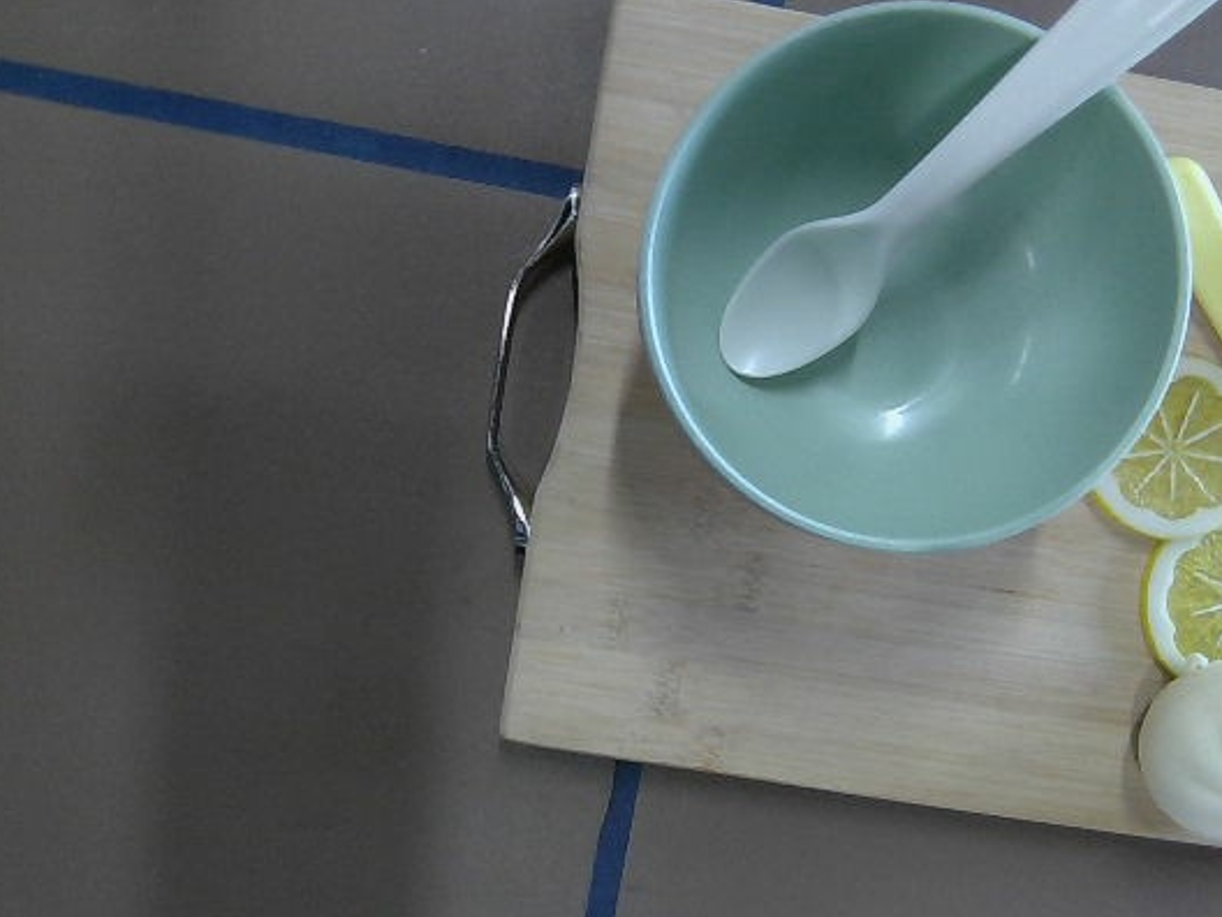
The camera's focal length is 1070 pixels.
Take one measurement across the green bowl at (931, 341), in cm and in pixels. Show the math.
Real size ≈ 13.5 cm
Opposite edges: (698, 114), (1128, 443)
Size in pixels = √((1128 − 698)² + (443 − 114)²) = 541 px
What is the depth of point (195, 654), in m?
0.34
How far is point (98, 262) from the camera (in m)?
0.34
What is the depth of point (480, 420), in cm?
34.3
